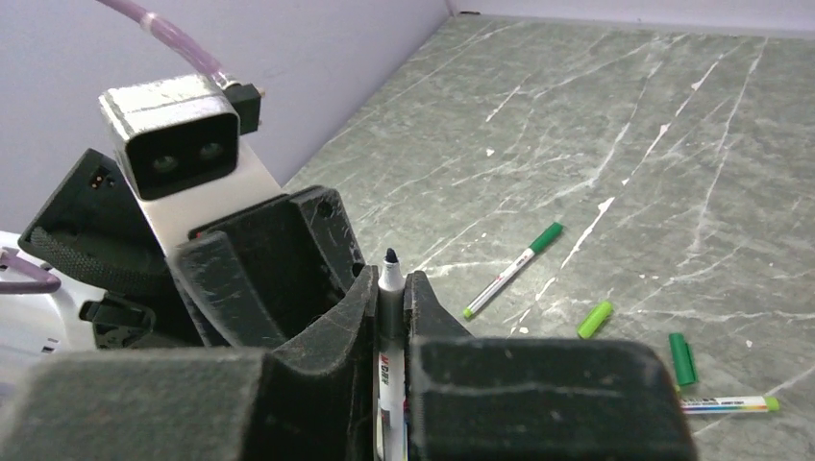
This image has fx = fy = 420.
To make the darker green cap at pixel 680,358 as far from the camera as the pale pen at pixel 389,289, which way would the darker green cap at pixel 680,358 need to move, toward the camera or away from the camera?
toward the camera
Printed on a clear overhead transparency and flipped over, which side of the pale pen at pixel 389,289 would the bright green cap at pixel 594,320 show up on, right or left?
left
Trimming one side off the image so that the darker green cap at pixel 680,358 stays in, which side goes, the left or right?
left
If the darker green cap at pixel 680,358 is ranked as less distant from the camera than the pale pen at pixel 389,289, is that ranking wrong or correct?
wrong
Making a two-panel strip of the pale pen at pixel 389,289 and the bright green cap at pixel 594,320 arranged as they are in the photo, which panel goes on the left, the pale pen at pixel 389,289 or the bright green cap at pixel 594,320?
the pale pen
